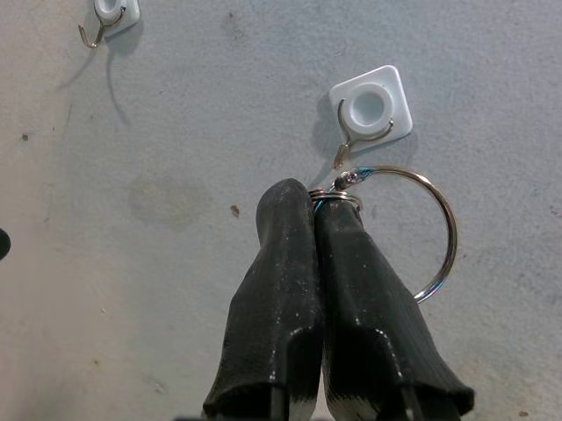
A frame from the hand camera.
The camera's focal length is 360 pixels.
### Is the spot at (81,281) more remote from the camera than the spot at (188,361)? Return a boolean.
True

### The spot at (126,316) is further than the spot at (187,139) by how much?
About 5.0 cm.

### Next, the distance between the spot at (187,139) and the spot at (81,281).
Roughly 18.6 cm.

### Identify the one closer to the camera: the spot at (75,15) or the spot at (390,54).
Closer: the spot at (390,54)

